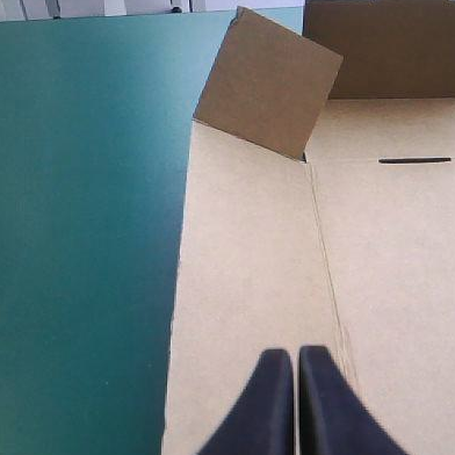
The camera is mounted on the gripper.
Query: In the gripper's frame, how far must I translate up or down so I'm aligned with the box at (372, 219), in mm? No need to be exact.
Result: Down 64 millimetres.
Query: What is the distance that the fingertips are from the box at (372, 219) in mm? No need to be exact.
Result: ~310 millimetres.
